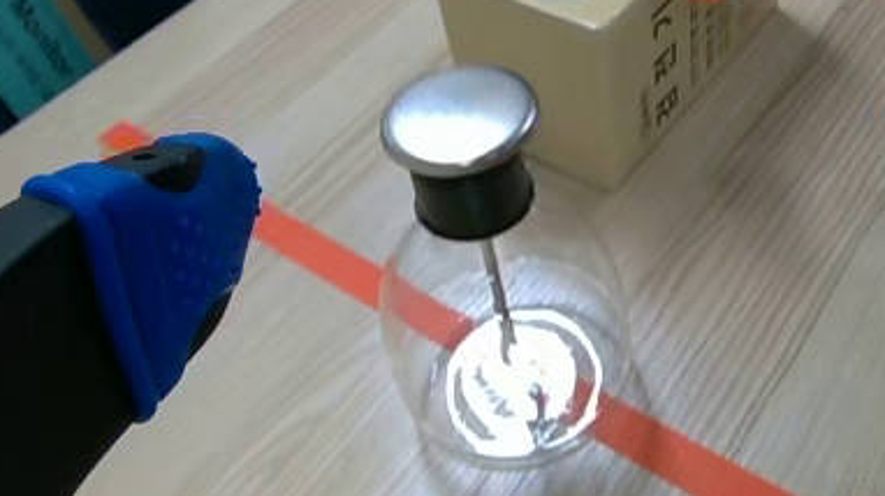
Input: What's the actual width across the metal cap in millimeters? Roughly is fine.
Output: 47 millimetres
